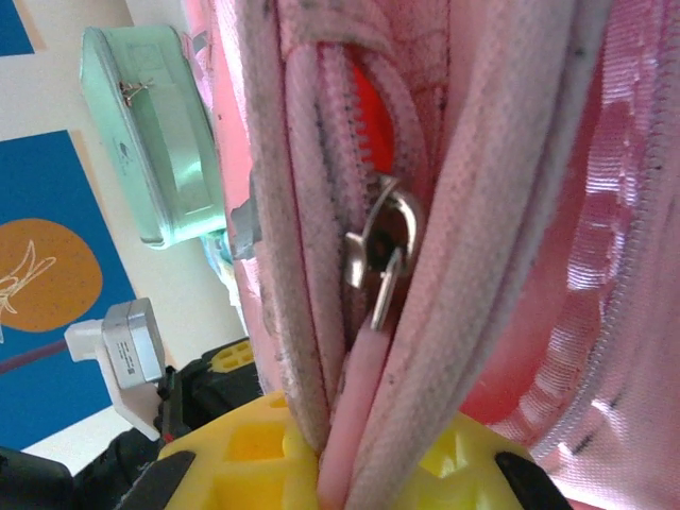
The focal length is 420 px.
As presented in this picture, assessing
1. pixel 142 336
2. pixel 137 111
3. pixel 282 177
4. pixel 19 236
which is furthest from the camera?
pixel 19 236

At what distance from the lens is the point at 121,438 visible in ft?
0.86

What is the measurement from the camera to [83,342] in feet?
0.75

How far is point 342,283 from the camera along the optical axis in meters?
0.06

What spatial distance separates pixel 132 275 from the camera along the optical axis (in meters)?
0.66

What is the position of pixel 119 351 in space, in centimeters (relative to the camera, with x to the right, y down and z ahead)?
(-12.3, 5.5, 23.4)

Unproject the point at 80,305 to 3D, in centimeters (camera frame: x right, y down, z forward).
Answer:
(-38.7, 7.9, 62.4)

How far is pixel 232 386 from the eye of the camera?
0.26 m

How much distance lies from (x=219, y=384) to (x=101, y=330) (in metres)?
0.07

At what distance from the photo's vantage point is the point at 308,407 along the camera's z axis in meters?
0.07

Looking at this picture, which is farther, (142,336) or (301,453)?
(142,336)

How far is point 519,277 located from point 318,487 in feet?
0.12

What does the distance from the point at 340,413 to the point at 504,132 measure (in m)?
0.04

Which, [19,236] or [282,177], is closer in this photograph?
[282,177]

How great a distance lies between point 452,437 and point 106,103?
1.837 ft

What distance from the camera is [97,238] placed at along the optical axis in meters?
0.63

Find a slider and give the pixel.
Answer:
(383,248)

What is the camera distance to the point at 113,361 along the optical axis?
0.767 ft
